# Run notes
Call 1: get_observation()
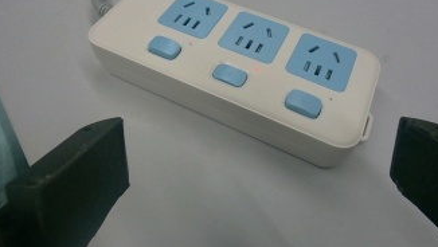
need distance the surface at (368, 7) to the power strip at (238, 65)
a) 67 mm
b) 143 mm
b
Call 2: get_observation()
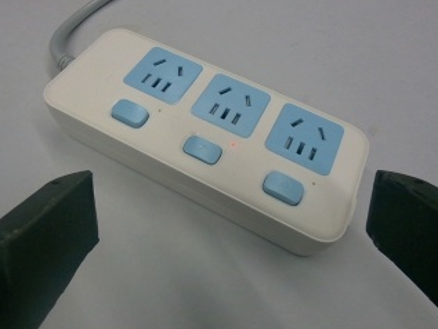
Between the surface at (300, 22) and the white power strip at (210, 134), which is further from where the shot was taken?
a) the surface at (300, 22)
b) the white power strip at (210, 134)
a
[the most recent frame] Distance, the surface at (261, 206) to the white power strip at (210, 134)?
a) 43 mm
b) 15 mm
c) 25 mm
a
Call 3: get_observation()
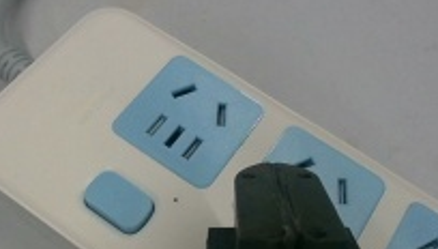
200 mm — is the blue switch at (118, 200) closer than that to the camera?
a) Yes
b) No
a
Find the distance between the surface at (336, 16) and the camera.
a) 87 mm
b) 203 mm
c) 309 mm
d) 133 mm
b
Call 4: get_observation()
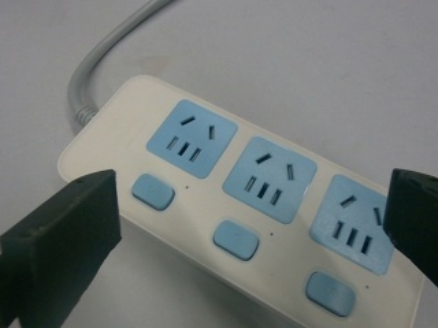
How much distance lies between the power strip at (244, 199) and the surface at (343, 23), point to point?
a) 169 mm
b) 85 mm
a
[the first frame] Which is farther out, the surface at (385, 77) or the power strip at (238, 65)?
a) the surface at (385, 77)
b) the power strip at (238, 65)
a
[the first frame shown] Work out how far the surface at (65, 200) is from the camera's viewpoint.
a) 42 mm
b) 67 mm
b
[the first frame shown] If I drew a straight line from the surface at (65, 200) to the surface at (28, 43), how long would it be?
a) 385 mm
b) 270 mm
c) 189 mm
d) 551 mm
c
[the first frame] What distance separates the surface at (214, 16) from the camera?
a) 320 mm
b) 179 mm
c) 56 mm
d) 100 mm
b
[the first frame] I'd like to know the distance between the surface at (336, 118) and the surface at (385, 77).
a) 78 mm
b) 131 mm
a
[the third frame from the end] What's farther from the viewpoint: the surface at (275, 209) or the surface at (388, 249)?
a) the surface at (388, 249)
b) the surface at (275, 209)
b
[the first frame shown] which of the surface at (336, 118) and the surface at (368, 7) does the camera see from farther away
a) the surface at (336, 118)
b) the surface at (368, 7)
b
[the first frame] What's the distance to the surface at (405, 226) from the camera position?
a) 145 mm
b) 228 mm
a
